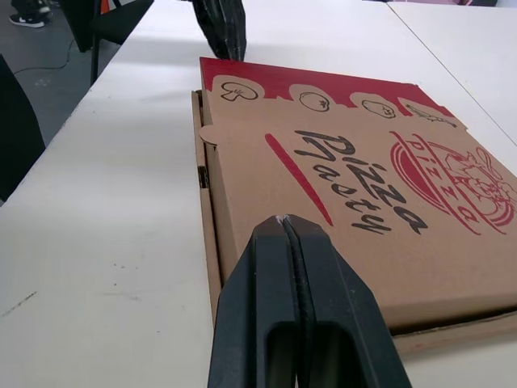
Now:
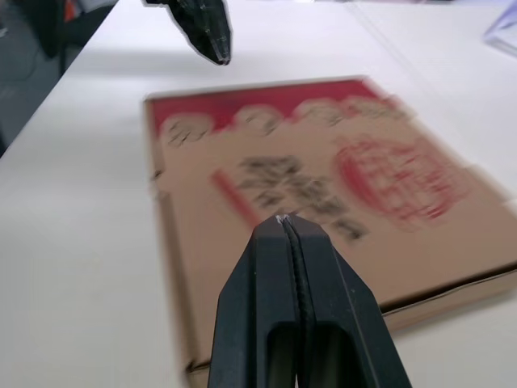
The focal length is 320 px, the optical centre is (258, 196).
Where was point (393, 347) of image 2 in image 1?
on the gripper
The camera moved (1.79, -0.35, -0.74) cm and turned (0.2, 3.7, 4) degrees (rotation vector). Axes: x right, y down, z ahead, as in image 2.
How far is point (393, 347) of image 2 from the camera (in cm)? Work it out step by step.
Same point in image 1: it moves with the camera, so can't triangulate
Estimated depth ≈ 5.7 cm
